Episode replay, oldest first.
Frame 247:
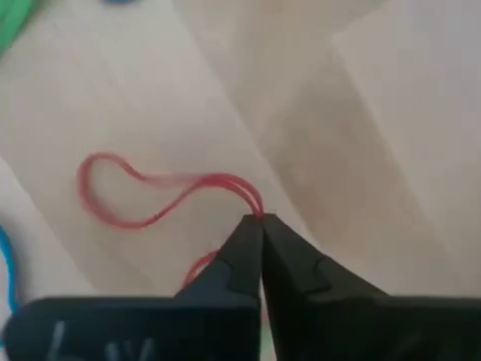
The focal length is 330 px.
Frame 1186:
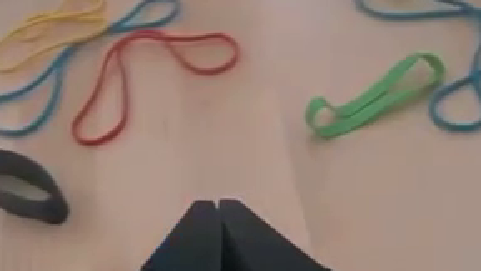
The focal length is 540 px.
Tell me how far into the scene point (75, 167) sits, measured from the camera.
26.2 cm
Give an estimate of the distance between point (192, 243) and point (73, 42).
26.6 cm
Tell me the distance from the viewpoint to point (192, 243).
8.4 cm
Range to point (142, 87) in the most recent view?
29.2 cm
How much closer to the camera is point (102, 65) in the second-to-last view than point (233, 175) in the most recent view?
12.6 cm
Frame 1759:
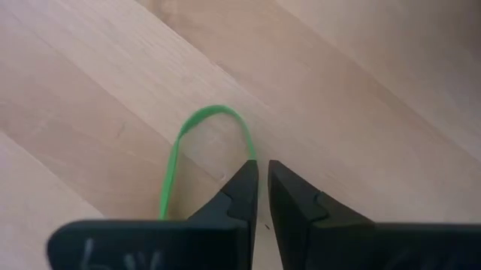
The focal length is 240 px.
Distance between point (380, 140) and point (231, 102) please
7.9 cm
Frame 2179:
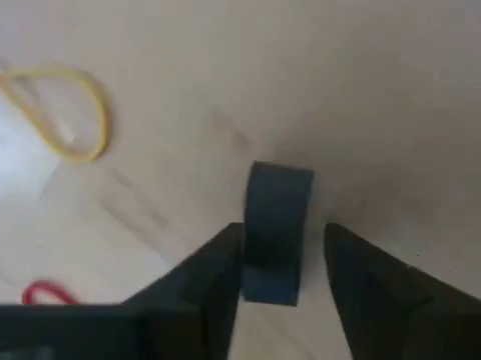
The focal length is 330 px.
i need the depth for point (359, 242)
8.1 cm
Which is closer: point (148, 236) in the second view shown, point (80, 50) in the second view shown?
point (148, 236) in the second view shown
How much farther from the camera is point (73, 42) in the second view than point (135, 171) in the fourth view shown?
20.4 cm
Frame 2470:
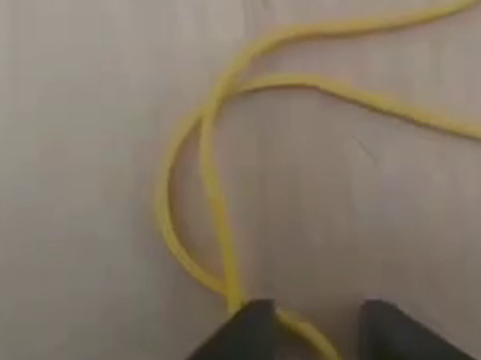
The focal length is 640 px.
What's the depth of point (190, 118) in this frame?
10.0 cm
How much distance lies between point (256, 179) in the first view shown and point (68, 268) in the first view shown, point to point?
8.8 cm
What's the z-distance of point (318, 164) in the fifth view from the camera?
10.1 cm
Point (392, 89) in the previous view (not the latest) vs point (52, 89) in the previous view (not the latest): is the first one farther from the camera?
no
